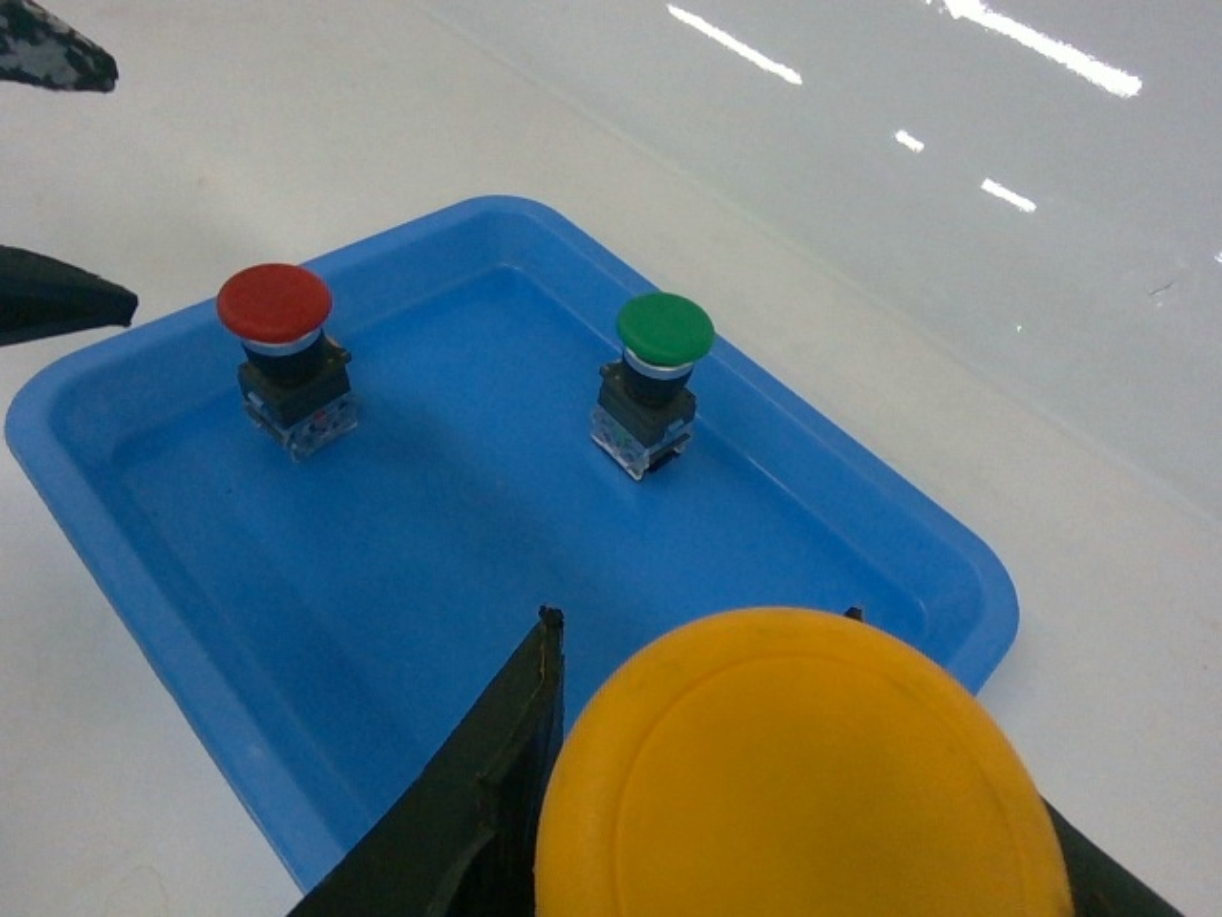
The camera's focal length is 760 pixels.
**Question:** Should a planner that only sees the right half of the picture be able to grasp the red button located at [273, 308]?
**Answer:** no

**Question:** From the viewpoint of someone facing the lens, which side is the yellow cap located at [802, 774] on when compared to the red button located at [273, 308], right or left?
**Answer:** left

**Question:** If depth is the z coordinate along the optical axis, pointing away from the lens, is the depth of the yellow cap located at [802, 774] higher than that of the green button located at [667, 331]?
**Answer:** no

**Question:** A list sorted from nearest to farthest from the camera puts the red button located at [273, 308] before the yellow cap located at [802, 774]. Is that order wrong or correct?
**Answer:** wrong

